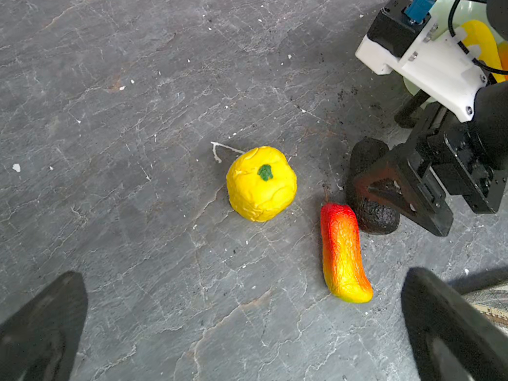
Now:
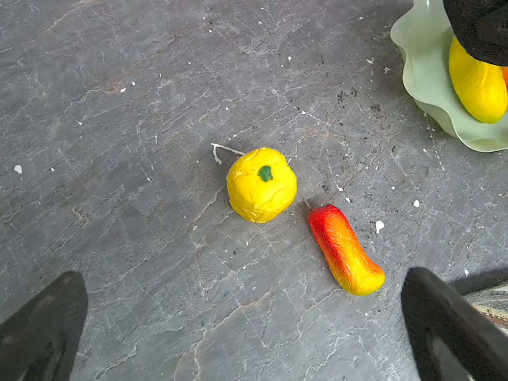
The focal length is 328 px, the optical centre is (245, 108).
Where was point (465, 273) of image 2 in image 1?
[466, 272]
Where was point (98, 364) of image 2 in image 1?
[97, 363]
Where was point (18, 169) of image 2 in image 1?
[16, 168]
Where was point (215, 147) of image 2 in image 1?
[215, 146]
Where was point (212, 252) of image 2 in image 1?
[212, 251]
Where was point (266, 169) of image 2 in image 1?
[266, 168]
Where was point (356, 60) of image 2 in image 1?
[356, 58]
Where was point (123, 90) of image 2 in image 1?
[122, 88]
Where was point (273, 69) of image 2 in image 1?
[273, 67]
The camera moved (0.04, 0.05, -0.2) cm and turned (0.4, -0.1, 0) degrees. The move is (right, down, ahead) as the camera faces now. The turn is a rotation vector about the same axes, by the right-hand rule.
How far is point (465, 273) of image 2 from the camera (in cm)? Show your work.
In image 1: (466, 272)
Lens distortion: small, but non-square pixels can throw off triangulation
Depth by eye ≈ 32.5 cm
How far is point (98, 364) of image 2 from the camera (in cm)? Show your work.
In image 1: (97, 363)
Lens distortion: small, but non-square pixels can throw off triangulation
Depth by eye ≈ 26.9 cm
